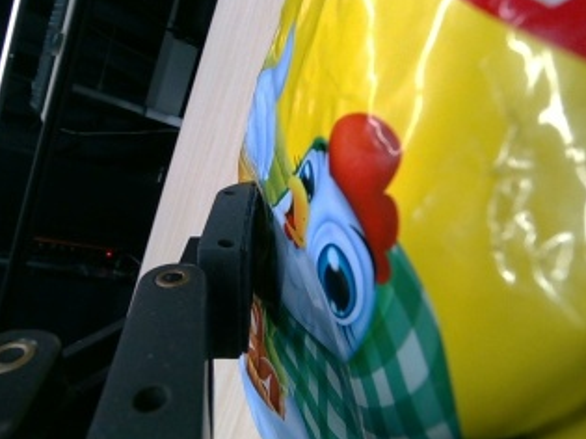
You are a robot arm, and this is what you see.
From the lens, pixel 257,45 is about 399 mm away.
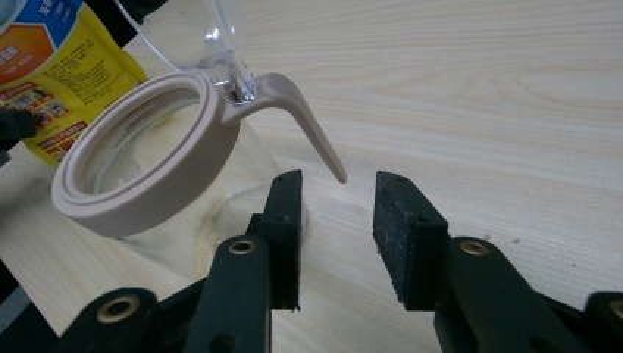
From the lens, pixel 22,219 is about 318 mm away.
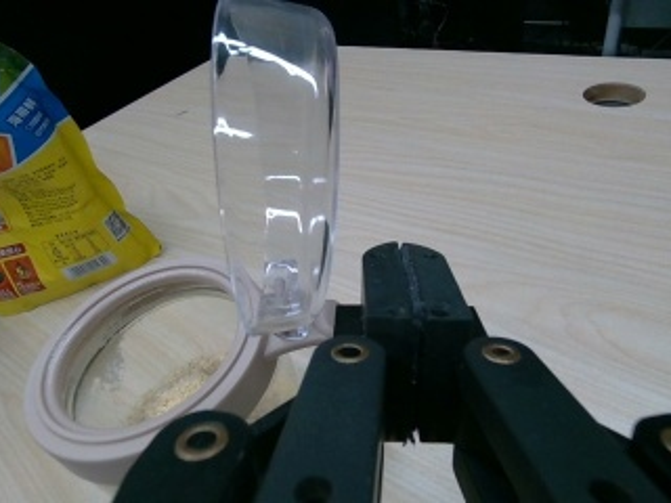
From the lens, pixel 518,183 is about 324 mm away.
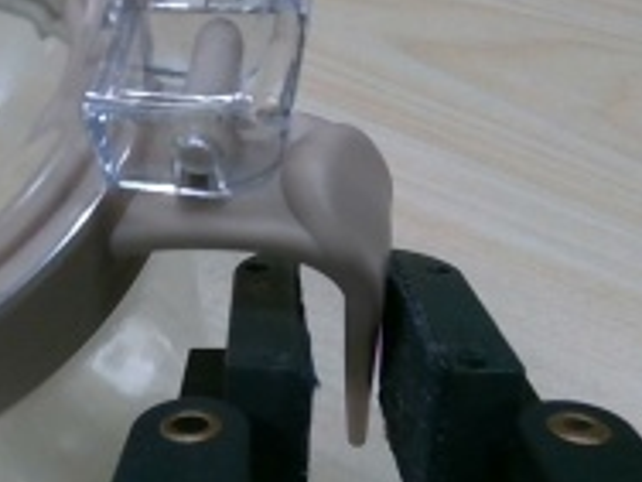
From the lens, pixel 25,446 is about 149 mm away.
